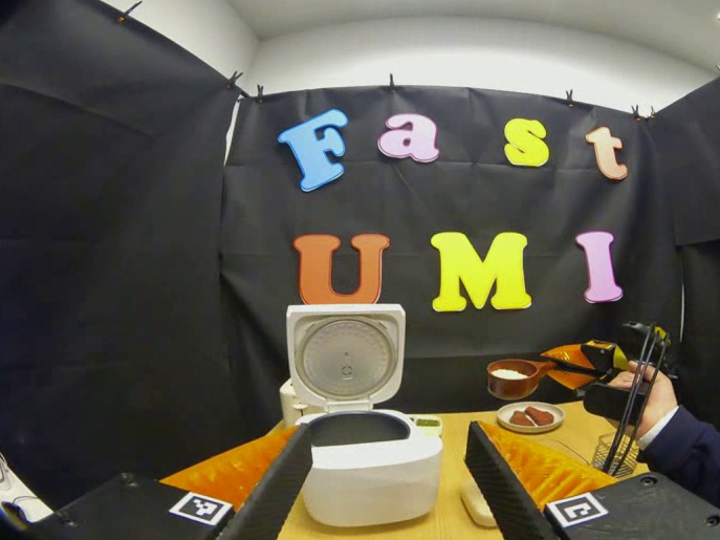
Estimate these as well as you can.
Tell me which of the spot at (151, 203) and the spot at (414, 336) is more distant from the lens.
Answer: spot at (414, 336)
Which is the more distant of the spot at (543, 390) and the spot at (226, 148)?
Answer: spot at (226, 148)
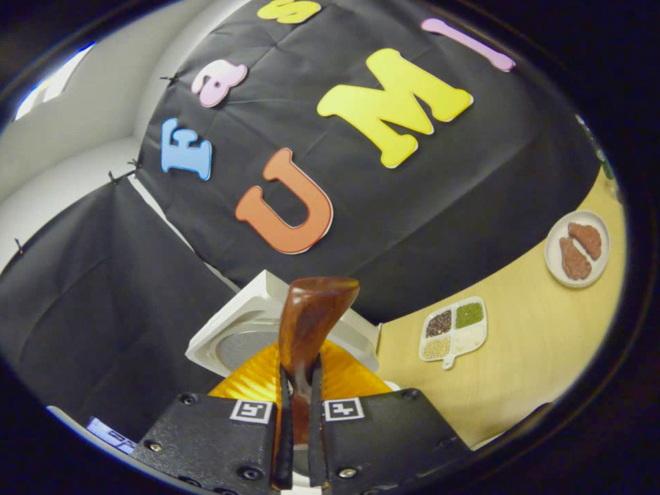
Tell me which of the spot at (230, 269) and the spot at (342, 217) is more distant from the lens.
Answer: spot at (230, 269)
Which is the more distant of the spot at (187, 293) and the spot at (269, 123)?
Answer: spot at (187, 293)
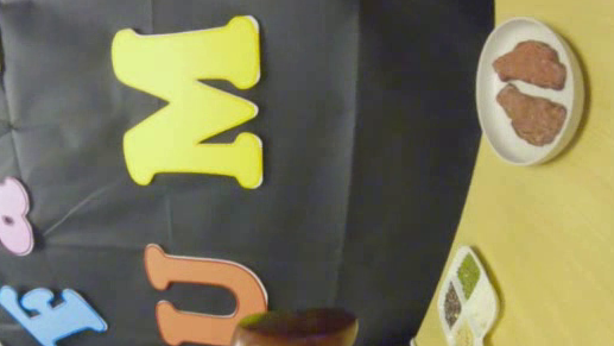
Tell me which of the spot at (184, 163) and the spot at (405, 29) is more distant from the lens.
Answer: spot at (184, 163)
Which is the more distant of the spot at (232, 266) and the spot at (536, 287)?
Answer: spot at (232, 266)
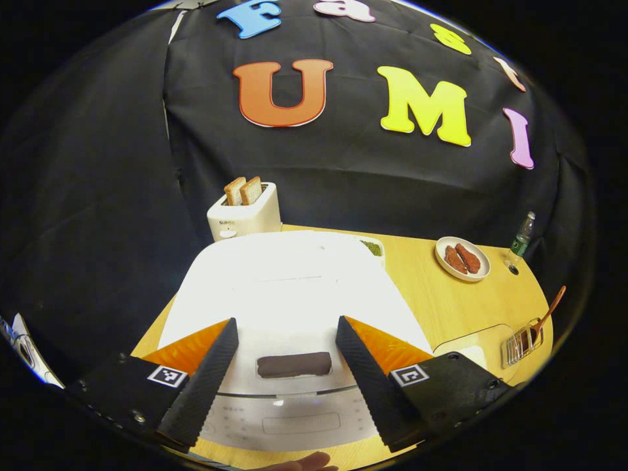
Tell me which of the spot at (212, 157) and the spot at (273, 193) is more distant from the lens.
Answer: spot at (212, 157)
Which is the more distant of the spot at (216, 347) and the spot at (441, 121)?
Answer: spot at (441, 121)
